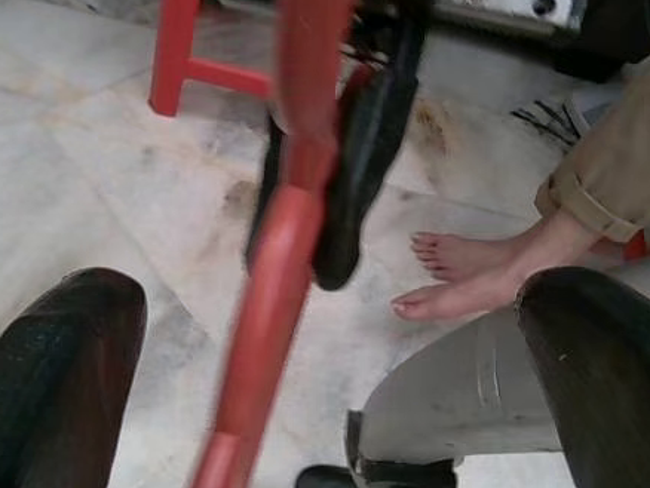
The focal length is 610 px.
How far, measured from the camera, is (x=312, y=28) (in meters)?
0.126

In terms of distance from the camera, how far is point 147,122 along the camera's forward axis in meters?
1.074

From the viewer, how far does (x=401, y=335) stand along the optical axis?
0.951m

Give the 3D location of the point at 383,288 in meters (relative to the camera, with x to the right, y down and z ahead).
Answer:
(0.094, 0.073, 0.989)

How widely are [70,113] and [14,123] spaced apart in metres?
0.095

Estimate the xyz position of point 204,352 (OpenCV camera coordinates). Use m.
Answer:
(-0.178, 0.160, 0.877)

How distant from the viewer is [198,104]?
3.662 feet

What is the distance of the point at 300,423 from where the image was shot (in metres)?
0.847

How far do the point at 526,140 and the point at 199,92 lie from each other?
640 millimetres

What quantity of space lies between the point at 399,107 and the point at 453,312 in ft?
2.140

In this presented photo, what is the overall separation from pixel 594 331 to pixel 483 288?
751 millimetres

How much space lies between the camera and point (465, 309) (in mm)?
805

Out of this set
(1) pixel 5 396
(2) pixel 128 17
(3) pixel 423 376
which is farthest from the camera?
(2) pixel 128 17

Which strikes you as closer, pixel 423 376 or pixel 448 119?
pixel 423 376

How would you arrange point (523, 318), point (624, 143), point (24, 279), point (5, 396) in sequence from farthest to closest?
1. point (24, 279)
2. point (624, 143)
3. point (523, 318)
4. point (5, 396)

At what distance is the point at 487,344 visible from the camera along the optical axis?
335 millimetres

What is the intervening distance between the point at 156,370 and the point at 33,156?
43.8cm

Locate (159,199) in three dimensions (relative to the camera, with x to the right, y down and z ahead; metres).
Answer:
(-0.275, -0.073, 0.997)

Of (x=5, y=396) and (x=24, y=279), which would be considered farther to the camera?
(x=24, y=279)

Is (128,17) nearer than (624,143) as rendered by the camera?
No

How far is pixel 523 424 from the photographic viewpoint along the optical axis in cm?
31.8

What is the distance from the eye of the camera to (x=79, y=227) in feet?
3.102

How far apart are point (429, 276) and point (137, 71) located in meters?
0.659
